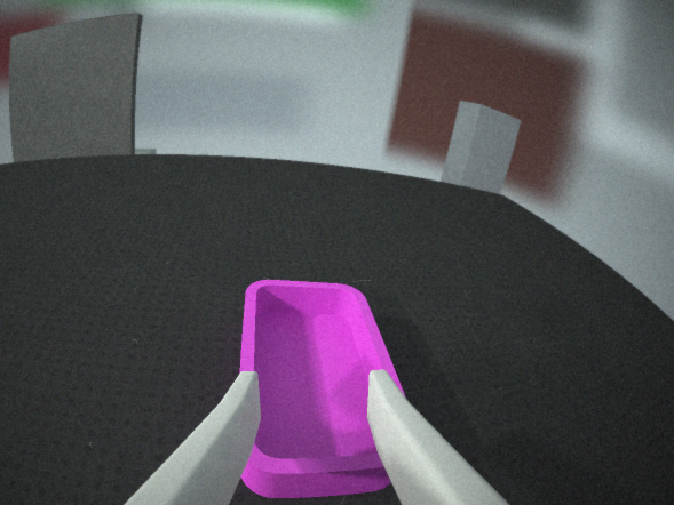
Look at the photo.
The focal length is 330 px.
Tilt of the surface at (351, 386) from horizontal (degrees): 0 degrees
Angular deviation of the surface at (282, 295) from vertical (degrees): 0 degrees
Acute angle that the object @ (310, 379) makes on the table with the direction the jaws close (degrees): 84 degrees
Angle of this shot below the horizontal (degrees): 26 degrees
